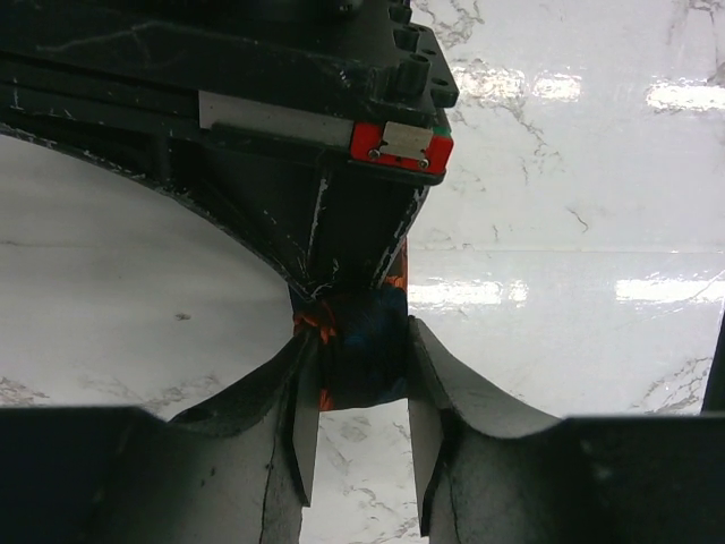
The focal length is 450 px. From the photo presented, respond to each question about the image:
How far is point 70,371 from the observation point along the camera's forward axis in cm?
17.0

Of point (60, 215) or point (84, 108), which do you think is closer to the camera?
point (84, 108)

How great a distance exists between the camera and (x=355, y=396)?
0.138 metres

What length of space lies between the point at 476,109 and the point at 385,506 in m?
0.175

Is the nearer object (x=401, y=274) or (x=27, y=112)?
(x=27, y=112)

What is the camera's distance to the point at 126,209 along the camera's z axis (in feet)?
0.521

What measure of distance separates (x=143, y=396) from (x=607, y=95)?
0.714ft

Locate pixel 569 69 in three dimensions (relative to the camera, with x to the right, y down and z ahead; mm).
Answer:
(76, -77, 167)

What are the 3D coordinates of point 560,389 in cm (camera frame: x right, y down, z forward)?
(8.6, 5.2, 20.0)

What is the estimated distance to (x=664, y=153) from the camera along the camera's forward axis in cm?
18.0

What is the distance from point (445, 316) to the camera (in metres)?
0.185

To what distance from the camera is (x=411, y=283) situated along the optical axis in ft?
0.590

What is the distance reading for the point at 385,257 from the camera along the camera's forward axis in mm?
133

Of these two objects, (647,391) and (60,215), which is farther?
(647,391)

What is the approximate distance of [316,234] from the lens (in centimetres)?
12.8

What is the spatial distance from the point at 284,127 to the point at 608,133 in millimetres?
145

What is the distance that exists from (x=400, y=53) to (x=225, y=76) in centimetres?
3.2

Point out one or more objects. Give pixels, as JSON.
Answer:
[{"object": "tie roll", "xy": [363, 333]}]
